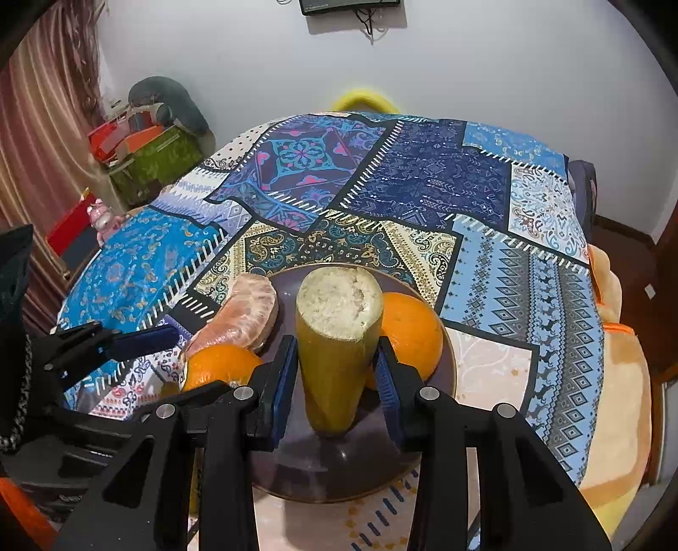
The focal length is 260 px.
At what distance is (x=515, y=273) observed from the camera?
0.710 feet

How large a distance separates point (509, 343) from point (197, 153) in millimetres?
1701

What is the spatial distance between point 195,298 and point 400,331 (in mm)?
211

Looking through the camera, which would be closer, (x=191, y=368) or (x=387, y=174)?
(x=191, y=368)

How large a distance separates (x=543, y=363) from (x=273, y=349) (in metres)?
0.22

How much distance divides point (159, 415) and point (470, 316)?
0.22 meters

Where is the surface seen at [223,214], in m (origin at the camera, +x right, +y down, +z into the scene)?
(-0.132, -0.081, 0.297)

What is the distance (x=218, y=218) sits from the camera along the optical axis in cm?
29.4

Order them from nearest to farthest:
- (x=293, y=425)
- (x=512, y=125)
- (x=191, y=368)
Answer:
(x=191, y=368)
(x=293, y=425)
(x=512, y=125)

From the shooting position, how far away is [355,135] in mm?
396

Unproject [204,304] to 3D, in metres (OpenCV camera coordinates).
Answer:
(-0.127, 0.023, 0.243)

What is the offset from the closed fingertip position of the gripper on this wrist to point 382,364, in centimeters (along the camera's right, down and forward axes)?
(1.9, -0.4, -3.3)

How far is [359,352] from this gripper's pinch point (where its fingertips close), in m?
0.04

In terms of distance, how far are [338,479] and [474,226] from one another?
27.1 cm

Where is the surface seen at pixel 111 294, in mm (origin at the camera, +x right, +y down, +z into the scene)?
(-279, 17, 247)

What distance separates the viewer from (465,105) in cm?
82.8

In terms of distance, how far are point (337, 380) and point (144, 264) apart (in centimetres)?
29.4

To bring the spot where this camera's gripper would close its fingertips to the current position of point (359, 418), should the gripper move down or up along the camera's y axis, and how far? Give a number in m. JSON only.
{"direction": "down", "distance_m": 0.056}

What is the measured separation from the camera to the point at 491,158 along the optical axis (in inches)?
11.84

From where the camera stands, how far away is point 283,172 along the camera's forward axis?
0.36 m

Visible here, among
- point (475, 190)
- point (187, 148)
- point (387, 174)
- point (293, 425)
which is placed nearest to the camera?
point (293, 425)

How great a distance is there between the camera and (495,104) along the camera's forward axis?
2.504 feet

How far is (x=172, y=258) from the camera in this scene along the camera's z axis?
28.7 cm

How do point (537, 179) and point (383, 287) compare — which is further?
point (537, 179)

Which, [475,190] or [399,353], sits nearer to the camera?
[399,353]

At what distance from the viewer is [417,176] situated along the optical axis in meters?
0.32

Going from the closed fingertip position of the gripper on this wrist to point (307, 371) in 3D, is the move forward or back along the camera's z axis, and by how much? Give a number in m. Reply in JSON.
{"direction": "back", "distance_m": 0.020}
